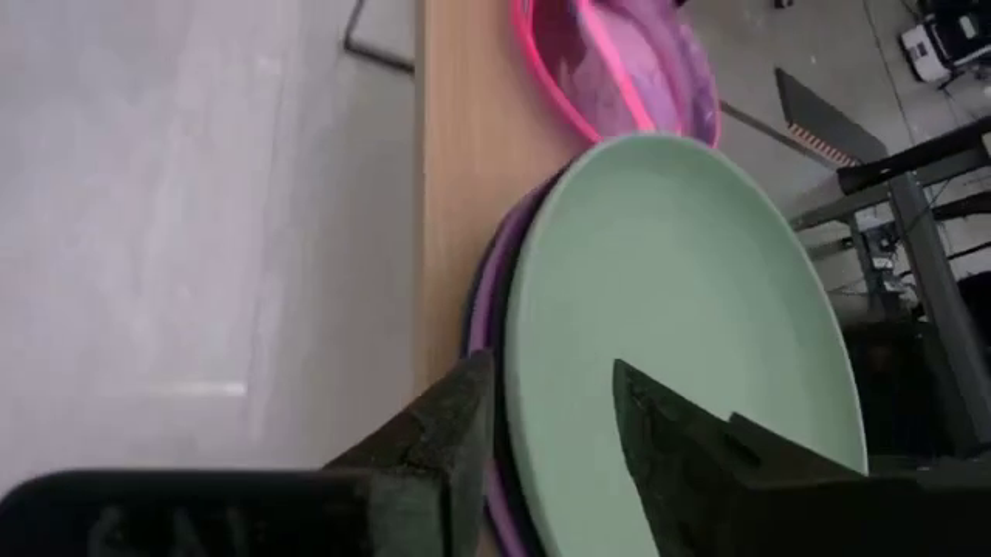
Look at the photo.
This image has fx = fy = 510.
- I need the approach-axis distance from the fingertips to the sage green plate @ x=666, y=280. Answer in a sentence.
- The forward distance from the fingertips along the approach axis to the sage green plate is 10.6 centimeters.
- Does the sage green plate lie on the left-hand or right-hand side of the gripper? Answer in a sentence.
- With the gripper as reference, the sage green plate sits to the right.
